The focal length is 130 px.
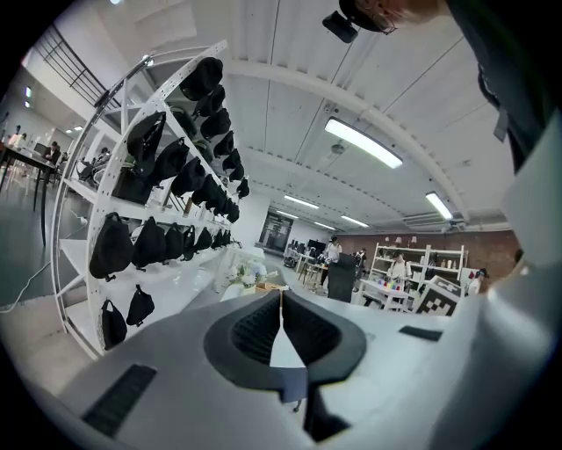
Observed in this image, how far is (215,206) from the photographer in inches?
46.72

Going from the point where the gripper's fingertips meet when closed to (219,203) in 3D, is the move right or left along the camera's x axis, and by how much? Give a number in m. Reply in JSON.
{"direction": "left", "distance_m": 0.587}

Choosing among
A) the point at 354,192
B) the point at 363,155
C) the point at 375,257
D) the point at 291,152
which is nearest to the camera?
the point at 363,155

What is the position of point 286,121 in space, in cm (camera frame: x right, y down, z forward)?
(10.6, -176.5, 193.1)

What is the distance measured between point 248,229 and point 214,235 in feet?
12.25

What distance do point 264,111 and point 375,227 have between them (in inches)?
215.41

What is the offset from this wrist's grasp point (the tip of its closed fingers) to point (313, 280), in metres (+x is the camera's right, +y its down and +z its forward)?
(1.061, 1.779, 4.002)

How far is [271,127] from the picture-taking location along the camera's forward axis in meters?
2.16

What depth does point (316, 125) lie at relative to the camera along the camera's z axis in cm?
181.3

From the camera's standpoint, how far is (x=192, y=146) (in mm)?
629

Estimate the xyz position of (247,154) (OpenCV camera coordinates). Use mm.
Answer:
(-813, -1736, 2976)

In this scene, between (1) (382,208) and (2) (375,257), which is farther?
(2) (375,257)

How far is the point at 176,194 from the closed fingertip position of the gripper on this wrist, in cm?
88.6

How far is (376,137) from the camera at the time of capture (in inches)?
62.05

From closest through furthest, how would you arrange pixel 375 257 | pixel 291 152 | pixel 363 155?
pixel 363 155
pixel 291 152
pixel 375 257

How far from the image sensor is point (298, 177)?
12.175 feet

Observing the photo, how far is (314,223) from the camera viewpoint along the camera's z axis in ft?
18.14

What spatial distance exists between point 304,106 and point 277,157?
1547 millimetres

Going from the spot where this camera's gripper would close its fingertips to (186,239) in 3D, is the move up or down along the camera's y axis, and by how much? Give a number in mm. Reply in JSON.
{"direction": "down", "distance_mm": 53}

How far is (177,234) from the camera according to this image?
2.263ft

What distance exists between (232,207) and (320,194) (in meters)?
3.50

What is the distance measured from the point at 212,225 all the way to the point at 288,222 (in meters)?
4.27

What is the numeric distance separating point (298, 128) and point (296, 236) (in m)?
4.14

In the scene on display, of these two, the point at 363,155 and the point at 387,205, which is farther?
the point at 387,205

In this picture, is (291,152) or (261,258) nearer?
(261,258)

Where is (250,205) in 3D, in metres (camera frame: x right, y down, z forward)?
(-1.234, -0.826, 5.394)

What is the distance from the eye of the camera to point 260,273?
1.929 ft
